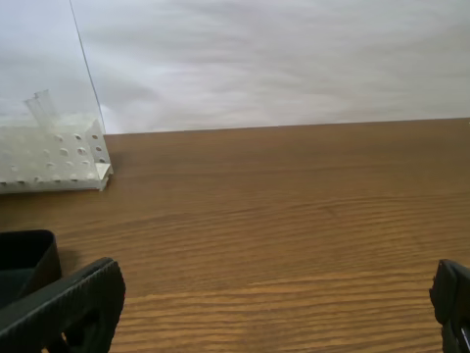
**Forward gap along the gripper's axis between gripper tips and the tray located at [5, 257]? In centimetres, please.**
16.1 centimetres.

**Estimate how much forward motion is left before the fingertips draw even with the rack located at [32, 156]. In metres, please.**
0.296 metres.

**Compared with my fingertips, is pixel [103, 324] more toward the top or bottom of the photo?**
Bottom.

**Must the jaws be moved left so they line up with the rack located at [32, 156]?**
Yes.

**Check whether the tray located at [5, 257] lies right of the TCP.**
No.

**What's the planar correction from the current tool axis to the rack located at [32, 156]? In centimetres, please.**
32.0 centimetres left / 9.5 centimetres down.

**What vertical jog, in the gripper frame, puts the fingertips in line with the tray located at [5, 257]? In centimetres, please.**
14.2 centimetres down.

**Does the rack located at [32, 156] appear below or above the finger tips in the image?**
Above.

